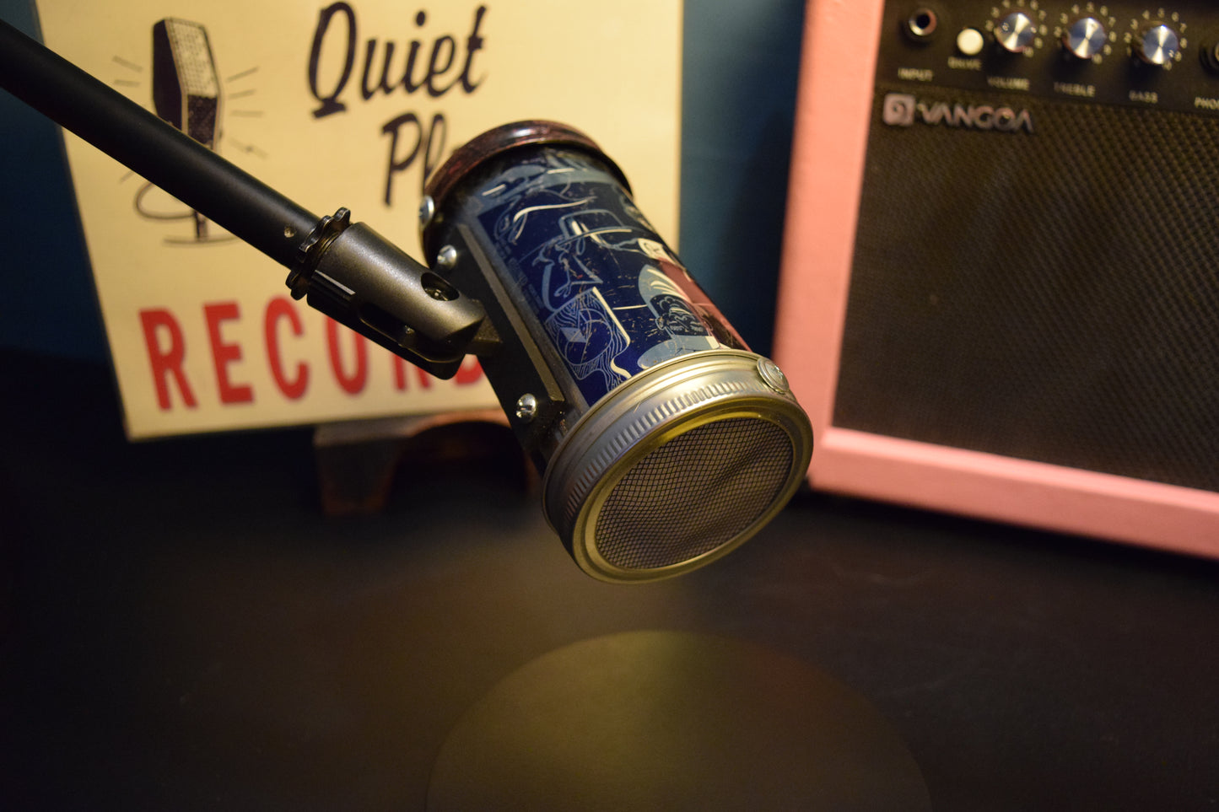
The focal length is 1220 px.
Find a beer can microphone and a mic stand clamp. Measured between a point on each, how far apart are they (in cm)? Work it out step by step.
Beer can microphone: at (611, 358), depth ≈ 34.7 cm
Mic stand clamp: at (388, 297), depth ≈ 35.0 cm
Gap in the image plane ≈ 6.7 cm
Depth gap = 35.0 − 34.7 = 0.3 cm
Straight-line distance = √(gap in the image plane² + depth gap²) = √(6.7² + 0.3²) = 6.7 cm
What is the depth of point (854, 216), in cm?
51.0
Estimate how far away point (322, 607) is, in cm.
51.4
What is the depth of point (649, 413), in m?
0.331
